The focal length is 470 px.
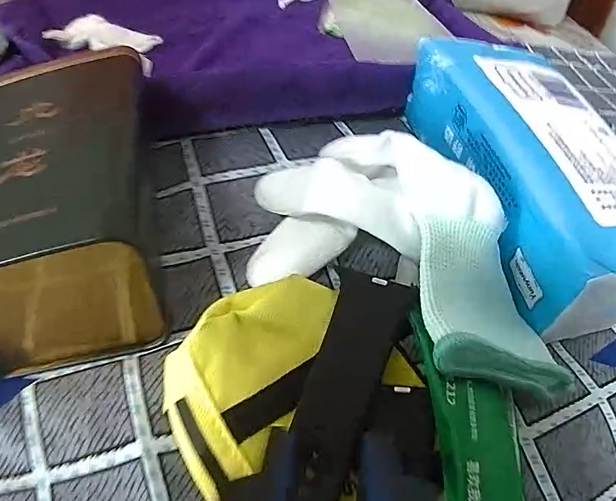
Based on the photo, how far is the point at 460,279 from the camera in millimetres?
151

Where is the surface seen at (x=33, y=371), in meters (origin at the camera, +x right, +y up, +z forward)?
(-0.104, -0.041, 0.148)

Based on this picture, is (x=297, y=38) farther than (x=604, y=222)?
Yes

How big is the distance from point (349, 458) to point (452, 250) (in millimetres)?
78

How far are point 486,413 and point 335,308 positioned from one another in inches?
2.31

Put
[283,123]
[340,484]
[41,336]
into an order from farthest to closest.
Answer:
[283,123] > [41,336] > [340,484]

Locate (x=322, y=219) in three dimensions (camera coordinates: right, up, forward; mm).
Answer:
(5, 11, 172)

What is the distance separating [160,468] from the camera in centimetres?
13.2

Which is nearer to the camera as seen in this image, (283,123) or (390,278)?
(390,278)

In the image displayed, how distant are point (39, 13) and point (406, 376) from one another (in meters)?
0.370

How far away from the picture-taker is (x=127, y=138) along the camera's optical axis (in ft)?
0.476

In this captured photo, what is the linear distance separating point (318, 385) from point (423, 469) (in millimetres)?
40

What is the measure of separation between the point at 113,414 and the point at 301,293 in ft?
0.253

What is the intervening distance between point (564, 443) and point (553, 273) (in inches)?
2.60

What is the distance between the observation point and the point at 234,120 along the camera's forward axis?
0.771ft

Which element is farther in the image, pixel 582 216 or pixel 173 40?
pixel 173 40

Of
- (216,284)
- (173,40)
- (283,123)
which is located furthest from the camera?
(173,40)

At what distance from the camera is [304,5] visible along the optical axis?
0.355 m

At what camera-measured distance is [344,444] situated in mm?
122

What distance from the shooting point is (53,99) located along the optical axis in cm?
15.3

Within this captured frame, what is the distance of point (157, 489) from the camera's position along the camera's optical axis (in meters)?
0.128

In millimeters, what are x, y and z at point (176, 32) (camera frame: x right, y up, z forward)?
(-97, 164, 308)

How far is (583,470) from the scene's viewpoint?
0.141m
